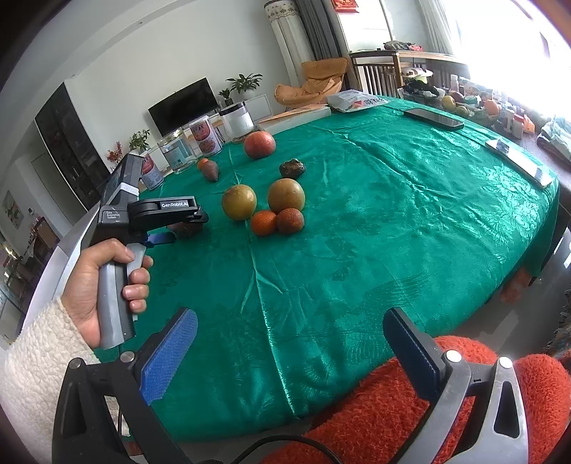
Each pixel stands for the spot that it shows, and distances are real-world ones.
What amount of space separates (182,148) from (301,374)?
25.53 inches

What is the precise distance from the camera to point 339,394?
0.135 metres

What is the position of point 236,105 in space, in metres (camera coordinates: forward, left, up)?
(0.528, 0.152, 0.404)

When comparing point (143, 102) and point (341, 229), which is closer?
point (341, 229)

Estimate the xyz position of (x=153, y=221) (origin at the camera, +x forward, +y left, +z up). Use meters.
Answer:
(0.199, 0.141, 0.026)

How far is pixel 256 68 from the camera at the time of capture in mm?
2184

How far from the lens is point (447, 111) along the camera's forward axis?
54.2 cm

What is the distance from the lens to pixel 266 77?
2.291m

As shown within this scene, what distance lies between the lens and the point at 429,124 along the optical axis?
15.09 inches

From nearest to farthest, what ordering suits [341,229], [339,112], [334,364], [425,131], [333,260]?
[334,364] → [333,260] → [341,229] → [425,131] → [339,112]

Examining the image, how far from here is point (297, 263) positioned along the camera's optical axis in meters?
0.230

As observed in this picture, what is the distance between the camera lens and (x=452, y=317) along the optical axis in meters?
0.140

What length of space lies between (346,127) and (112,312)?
0.554m

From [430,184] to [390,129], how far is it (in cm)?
23.3

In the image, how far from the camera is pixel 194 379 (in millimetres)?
167

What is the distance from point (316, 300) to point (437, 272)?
0.393 ft

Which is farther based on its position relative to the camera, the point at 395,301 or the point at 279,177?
the point at 279,177

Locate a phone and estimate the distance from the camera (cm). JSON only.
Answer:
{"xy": [434, 120], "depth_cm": 37.8}
